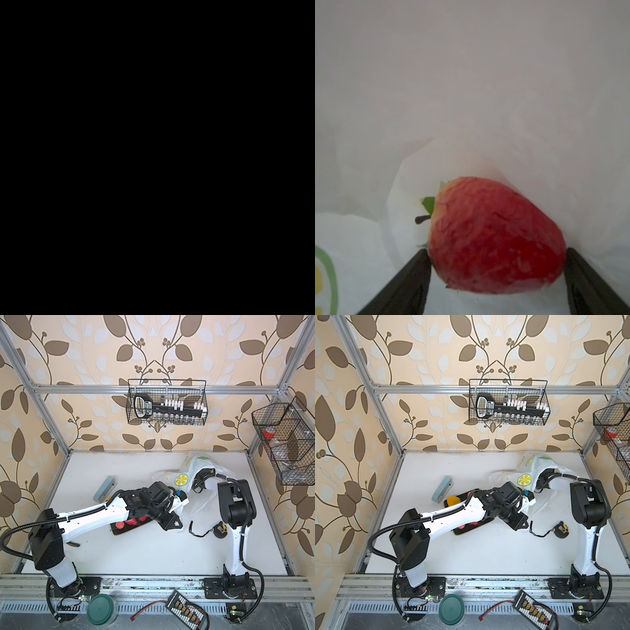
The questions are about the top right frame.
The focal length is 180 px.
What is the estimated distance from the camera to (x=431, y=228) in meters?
0.088

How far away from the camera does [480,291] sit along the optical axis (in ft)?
0.260

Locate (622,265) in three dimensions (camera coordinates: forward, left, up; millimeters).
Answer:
(78, -71, -48)

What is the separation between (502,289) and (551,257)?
0.081 feet

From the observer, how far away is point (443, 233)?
0.271 ft

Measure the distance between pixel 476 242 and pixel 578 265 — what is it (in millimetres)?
44

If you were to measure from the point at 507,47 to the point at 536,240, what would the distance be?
0.129 m

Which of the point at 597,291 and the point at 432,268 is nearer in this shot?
the point at 597,291

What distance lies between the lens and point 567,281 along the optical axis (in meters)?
0.078

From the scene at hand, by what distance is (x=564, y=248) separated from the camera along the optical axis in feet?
0.272

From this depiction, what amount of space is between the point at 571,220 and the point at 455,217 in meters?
0.062

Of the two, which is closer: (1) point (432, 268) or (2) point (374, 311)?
(2) point (374, 311)

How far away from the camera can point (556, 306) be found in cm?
9.1

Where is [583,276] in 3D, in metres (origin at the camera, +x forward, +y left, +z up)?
(0.068, -0.044, -0.044)

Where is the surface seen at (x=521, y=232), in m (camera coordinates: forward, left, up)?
(0.077, -0.022, -0.030)

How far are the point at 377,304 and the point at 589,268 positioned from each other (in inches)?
3.15

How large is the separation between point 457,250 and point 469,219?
13mm

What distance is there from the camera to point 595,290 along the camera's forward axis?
6.1 cm

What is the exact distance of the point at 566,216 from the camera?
0.096 m

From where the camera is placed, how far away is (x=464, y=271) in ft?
0.256
